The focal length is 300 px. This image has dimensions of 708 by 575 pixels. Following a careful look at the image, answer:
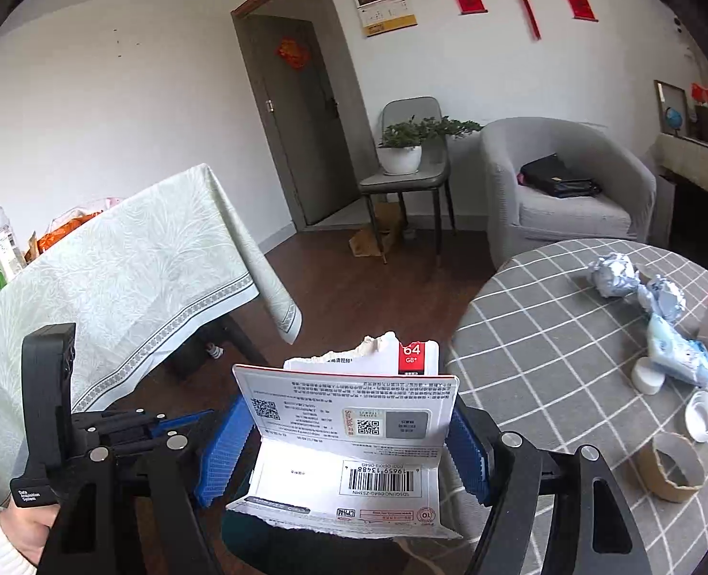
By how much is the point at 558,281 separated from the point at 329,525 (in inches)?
11.78

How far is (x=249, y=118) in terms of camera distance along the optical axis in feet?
6.123

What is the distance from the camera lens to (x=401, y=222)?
69.38 inches

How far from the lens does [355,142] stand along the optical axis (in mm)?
2658

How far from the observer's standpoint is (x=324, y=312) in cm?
128.9

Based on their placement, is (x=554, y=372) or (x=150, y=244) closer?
(x=554, y=372)

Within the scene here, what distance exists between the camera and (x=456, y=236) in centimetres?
163.7

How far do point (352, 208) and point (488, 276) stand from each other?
65.41 inches

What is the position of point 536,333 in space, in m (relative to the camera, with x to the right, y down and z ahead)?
(0.153, 0.037, 0.210)

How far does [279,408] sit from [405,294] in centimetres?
118.7

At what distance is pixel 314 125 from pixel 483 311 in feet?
8.575

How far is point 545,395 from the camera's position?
0.160m

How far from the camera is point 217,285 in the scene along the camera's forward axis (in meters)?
0.516

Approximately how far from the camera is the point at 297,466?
0.322 ft

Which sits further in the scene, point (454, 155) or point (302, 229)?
point (302, 229)

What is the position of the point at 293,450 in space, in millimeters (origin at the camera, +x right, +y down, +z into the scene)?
(-24, 65, 103)

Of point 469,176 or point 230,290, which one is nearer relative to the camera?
point 230,290
